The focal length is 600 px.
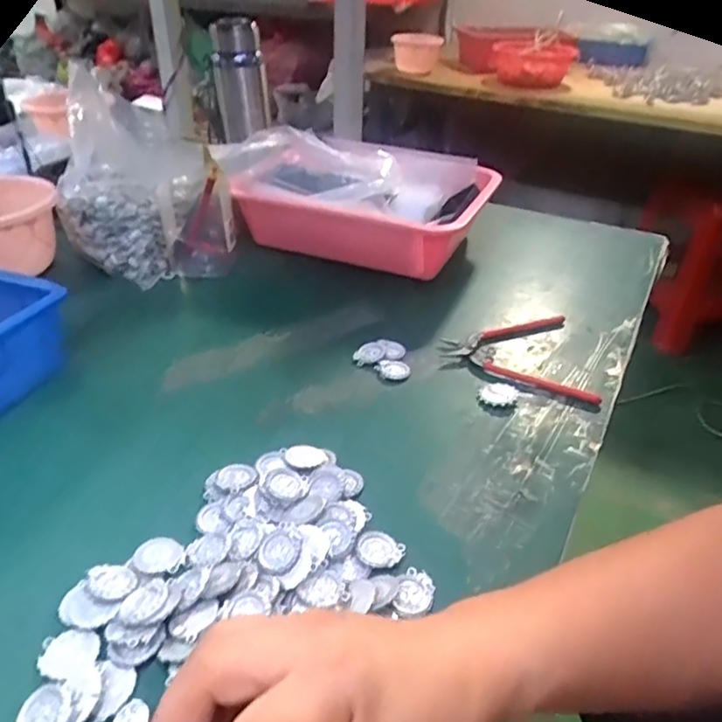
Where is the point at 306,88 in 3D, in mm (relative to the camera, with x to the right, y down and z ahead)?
(-169, -842, 1843)

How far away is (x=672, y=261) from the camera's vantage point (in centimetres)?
232.3

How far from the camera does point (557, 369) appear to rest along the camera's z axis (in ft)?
1.821

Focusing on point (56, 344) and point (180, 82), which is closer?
point (56, 344)

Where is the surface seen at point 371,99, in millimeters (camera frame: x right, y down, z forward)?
(31, -748, 1702)

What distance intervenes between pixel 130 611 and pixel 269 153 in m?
0.537

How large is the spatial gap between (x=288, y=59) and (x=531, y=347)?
157.3 centimetres

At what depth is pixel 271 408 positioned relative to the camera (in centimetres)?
50.5

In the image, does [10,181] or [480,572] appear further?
[10,181]

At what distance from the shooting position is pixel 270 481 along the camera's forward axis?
16.29 inches

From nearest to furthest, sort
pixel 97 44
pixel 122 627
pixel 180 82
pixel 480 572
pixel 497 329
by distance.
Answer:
pixel 122 627 < pixel 480 572 < pixel 497 329 < pixel 180 82 < pixel 97 44

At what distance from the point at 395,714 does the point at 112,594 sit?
0.709 feet

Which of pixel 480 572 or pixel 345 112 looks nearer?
pixel 480 572

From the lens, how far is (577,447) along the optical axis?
0.472 meters

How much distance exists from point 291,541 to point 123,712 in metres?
0.122

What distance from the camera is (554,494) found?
431 millimetres

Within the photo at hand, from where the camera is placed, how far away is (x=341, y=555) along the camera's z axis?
0.376 metres

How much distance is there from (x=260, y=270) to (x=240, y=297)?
0.144 feet

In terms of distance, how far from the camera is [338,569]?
374 mm

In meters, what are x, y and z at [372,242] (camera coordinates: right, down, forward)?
(0.013, -0.130, 0.652)

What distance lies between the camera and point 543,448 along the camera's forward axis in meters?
0.469

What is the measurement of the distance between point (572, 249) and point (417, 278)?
266mm

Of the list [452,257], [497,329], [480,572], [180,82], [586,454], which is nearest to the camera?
[480,572]
